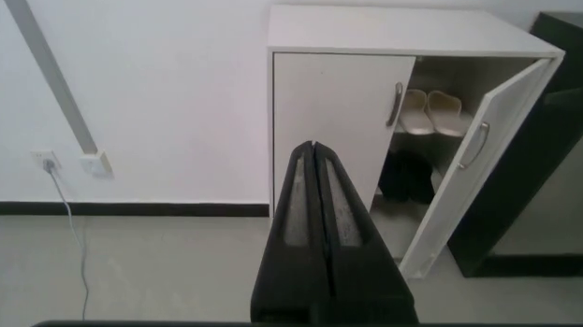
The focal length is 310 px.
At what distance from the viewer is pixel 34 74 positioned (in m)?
0.884

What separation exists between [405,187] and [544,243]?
544 millimetres

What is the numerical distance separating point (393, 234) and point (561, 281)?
70.7 cm

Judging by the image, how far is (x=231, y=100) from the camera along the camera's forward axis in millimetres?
962

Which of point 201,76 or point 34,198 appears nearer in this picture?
point 201,76

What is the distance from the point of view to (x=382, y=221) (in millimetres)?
1136

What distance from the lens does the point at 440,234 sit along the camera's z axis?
928 millimetres

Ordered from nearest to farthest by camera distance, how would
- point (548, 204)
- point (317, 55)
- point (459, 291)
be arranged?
point (317, 55) → point (548, 204) → point (459, 291)

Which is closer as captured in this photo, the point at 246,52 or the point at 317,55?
the point at 317,55

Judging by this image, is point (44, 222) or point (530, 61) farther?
point (44, 222)

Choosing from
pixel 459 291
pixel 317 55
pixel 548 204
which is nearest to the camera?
pixel 317 55

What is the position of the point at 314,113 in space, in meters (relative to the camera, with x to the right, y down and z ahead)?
(0.049, -0.105, 0.646)

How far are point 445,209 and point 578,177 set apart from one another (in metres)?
0.375

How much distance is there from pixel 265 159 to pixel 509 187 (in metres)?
0.781

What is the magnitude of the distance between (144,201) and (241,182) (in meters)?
0.415

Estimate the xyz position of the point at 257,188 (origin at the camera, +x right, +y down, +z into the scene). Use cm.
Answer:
(-13.5, 9.9, 121.7)

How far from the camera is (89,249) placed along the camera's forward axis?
1.170m

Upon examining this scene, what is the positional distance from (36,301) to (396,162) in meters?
1.311

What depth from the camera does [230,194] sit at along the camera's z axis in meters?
1.233

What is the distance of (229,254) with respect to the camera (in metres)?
1.186

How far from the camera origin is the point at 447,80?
958 mm

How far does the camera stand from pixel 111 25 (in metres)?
0.808

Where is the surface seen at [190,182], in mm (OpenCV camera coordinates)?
(-393, 75, 1182)
